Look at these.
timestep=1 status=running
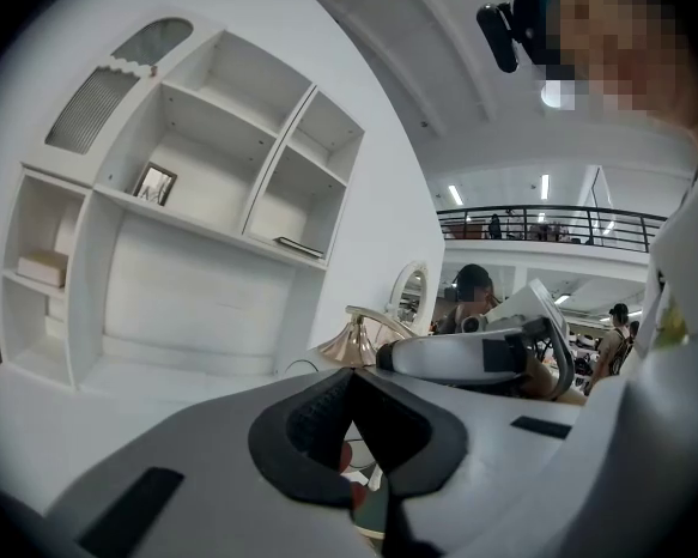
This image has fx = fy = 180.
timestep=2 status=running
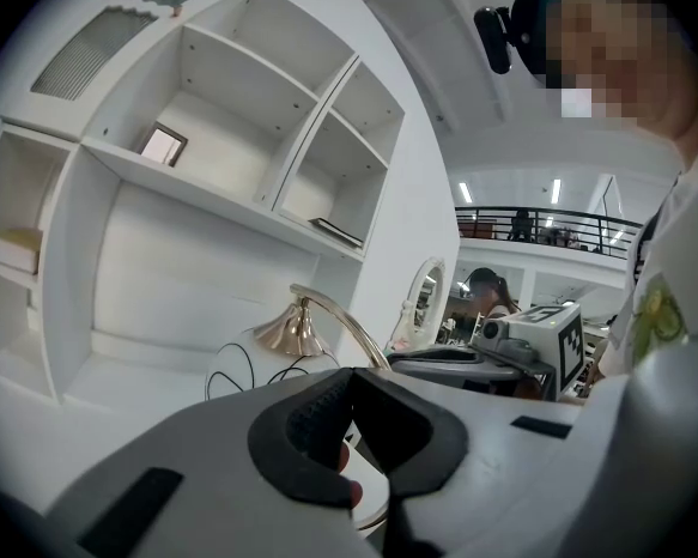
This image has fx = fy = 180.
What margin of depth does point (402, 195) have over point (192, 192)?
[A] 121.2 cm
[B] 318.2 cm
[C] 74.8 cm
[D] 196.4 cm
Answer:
[C]
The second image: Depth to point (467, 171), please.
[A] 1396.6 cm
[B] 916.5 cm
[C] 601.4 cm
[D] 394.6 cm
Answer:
[D]
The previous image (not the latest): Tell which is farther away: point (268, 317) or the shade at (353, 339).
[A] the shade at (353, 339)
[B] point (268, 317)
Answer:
[B]
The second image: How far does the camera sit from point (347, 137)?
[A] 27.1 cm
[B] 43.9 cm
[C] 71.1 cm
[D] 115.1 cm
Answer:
[B]
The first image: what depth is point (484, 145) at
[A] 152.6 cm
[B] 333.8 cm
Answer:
[B]
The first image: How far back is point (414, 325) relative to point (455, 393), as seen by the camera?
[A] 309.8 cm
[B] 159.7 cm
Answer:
[B]
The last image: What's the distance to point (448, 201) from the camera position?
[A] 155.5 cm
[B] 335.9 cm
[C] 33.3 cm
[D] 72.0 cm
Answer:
[A]
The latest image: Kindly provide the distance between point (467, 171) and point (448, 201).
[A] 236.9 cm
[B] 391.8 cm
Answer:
[B]
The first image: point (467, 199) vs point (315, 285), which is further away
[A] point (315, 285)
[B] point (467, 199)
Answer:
[B]
